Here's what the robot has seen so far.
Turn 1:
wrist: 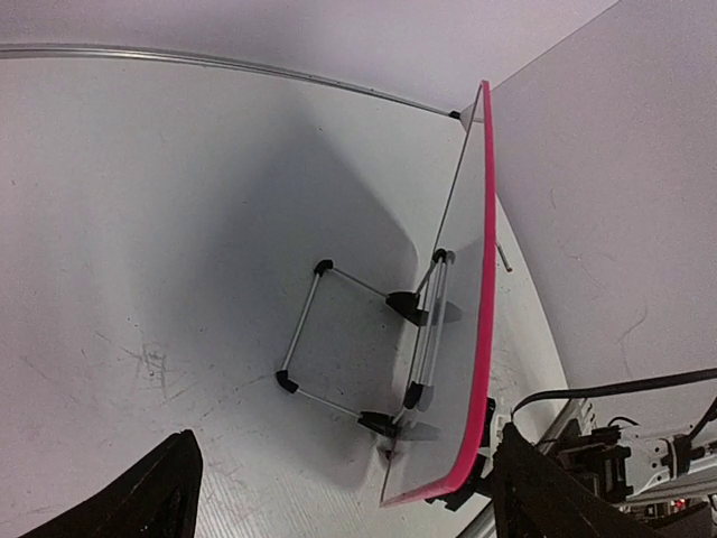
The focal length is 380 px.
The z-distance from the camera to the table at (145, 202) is 33.6 centimetres.
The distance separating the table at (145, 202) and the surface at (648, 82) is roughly 89.5 centimetres.
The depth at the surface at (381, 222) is 53.5 centimetres.
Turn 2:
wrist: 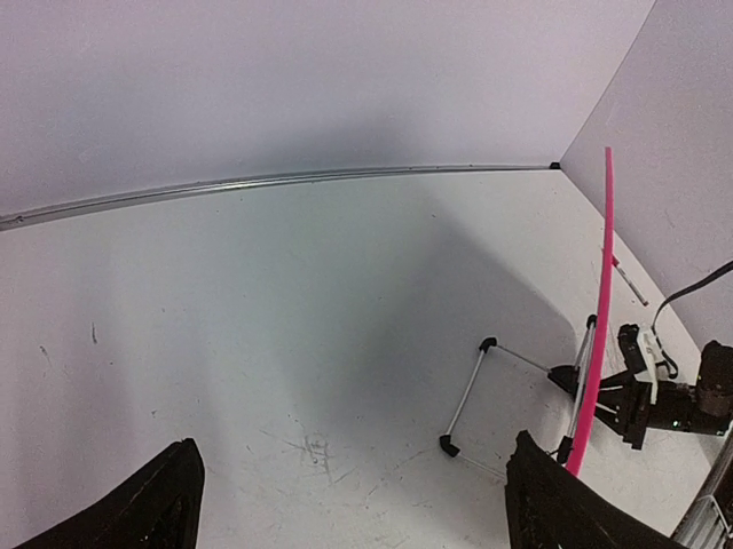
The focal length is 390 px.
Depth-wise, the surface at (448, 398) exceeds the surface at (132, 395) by 8.3 centimetres.
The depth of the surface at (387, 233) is 54.1 centimetres.
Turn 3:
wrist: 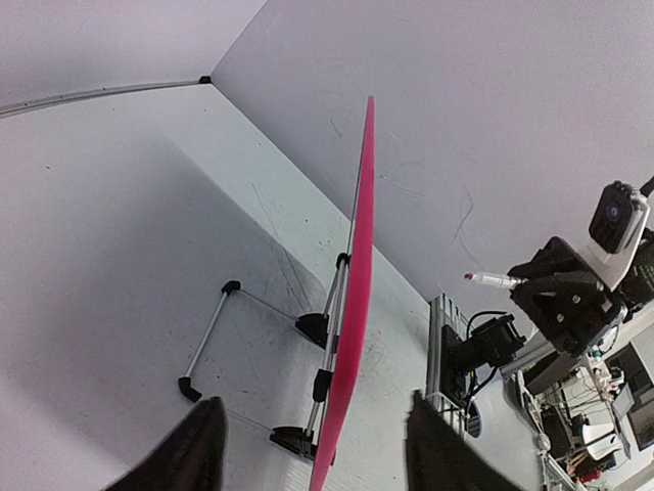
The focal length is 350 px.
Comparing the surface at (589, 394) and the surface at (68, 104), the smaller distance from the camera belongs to the surface at (68, 104).
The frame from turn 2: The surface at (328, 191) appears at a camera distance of 57.0 centimetres.
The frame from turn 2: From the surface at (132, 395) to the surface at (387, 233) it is 38.1 centimetres.
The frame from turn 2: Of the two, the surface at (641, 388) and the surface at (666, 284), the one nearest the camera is the surface at (641, 388).
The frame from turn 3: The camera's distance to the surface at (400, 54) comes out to 60.6 centimetres.
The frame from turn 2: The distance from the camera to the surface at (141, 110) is 41.0 centimetres.
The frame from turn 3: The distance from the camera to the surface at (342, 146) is 71.3 centimetres.
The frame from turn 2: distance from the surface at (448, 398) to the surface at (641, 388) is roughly 23.1 centimetres
